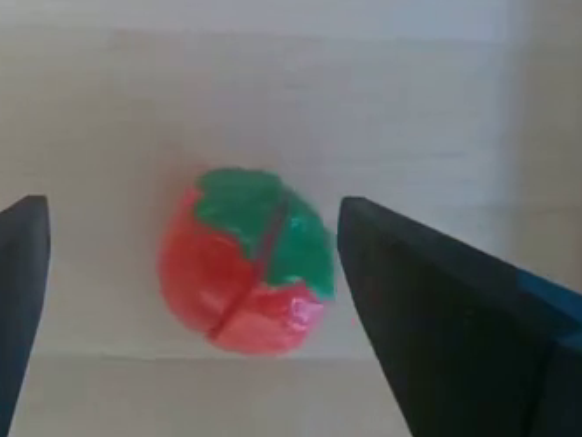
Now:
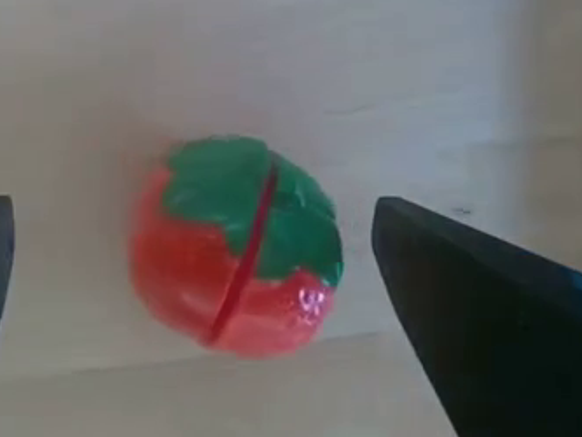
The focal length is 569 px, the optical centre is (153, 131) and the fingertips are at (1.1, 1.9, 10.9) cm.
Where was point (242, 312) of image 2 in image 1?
[244, 310]
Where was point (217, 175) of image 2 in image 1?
[239, 197]
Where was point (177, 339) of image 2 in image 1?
[188, 333]
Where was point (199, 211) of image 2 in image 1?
[221, 223]
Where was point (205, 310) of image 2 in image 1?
[215, 305]
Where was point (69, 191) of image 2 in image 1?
[112, 197]
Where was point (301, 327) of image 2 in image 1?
[291, 331]
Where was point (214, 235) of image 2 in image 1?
[230, 244]
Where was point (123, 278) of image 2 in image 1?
[151, 274]
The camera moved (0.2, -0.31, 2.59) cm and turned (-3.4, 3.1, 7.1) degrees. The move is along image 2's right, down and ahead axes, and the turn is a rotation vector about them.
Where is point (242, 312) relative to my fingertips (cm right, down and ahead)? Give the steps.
Same point in image 1: (244, 310)
Lens distortion: small
With the camera's turn undone = (244, 310) rotated by (3.4, -3.1, -7.1) degrees = (230, 262)
Shift in y = 262 - 312 = -50 px
Pixels from centre = 262 - 131 = 131 px
Depth = (focal length * move down - pixels from centre * move ahead) / shift = (569 * (-0.31) - 131 * 2.59) / (-50) = (-176.39 - 339.29) / (-50) = -515.68 / (-50) = 10.3 cm
Right of the camera = (x - centre x) * depth / focal length = (242 - 153) * 10.3 / 569 = 1.6 cm
Down from the camera = (y - centre y) * depth / focal length = (312 - 131) * 10.3 / 569 = 3.3 cm
From the fingertips = (right, down, depth) - fingertips = (1.6, 3.3, 10.3) - (1.1, 1.9, 10.9) = (0.5, 1.4, -0.6) cm
Between the fingers? maybe
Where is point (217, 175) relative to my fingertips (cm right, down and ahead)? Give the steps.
Same point in image 1: (239, 197)
Lens distortion: small
With the camera's turn undone = (239, 197) rotated by (3.4, -3.1, -7.1) degrees = (213, 154)
Shift in y = 154 - 175 = -21 px
Pixels from centre = 154 - 131 = 23 px
Depth = (focal length * move down - pixels from centre * move ahead) / shift = (569 * (-0.31) - 23 * 2.59) / (-21) = (-176.39 - 59.57) / (-21) = -235.96 / (-21) = 11.2 cm
Right of the camera = (x - centre x) * depth / focal length = (217 - 153) * 11.2 / 569 = 1.3 cm
Down from the camera = (y - centre y) * depth / focal length = (175 - 131) * 11.2 / 569 = 0.9 cm
From the fingertips = (right, down, depth) - fingertips = (1.3, 0.9, 11.2) - (1.1, 1.9, 10.9) = (0.2, -1.0, 0.3) cm
Between the fingers? maybe
